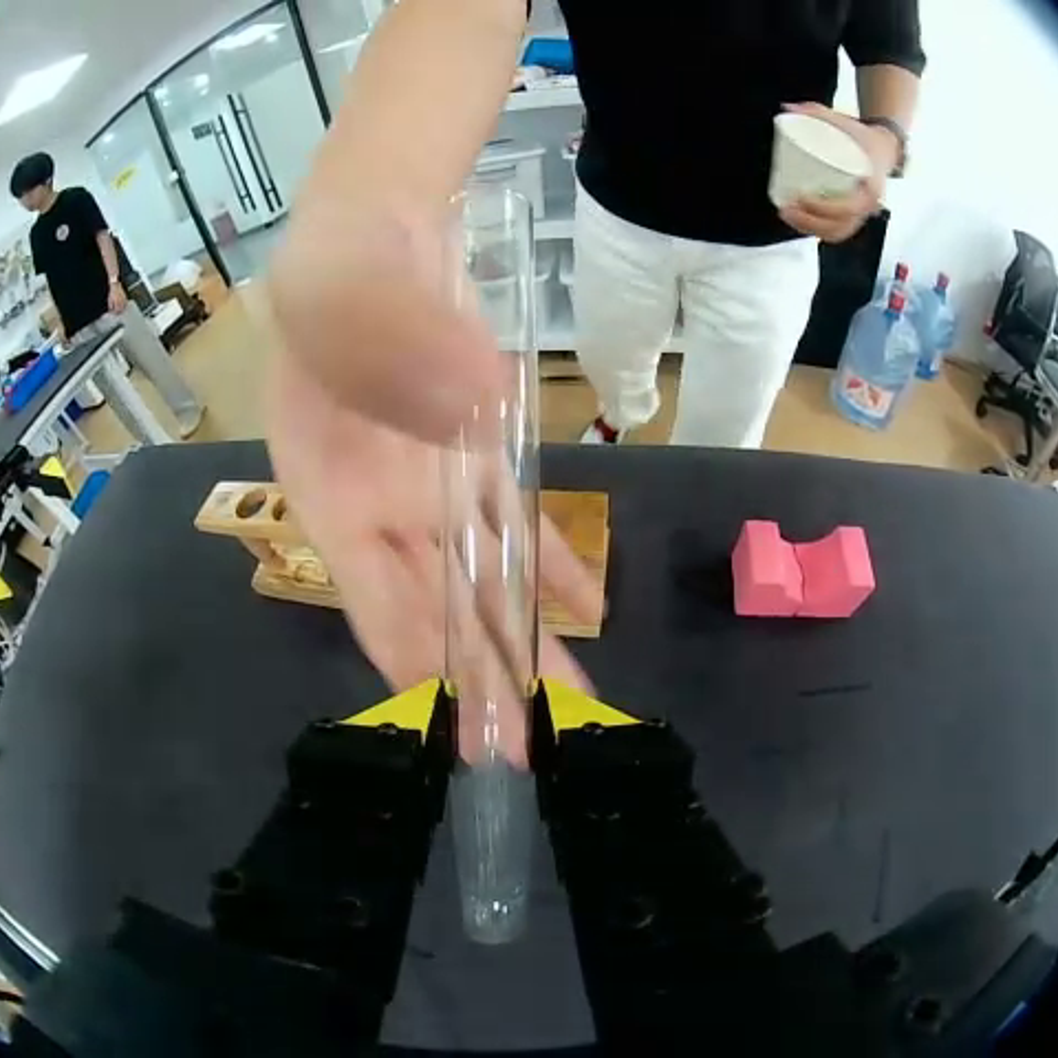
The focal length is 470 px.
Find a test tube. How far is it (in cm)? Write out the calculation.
Pixel: (492, 461)
Endpoints: (446, 564), (536, 564)
Apparent size = 536 - 446 = 90 px
Physical size ~ 2.0 cm
Distance = focal length * physical size / apparent size = 470 * 2.0 / 90 = 10.4 cm
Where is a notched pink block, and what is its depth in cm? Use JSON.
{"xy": [765, 563], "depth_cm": 22.2}
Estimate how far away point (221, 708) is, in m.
0.251
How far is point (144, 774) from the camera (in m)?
0.218
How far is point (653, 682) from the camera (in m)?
0.230
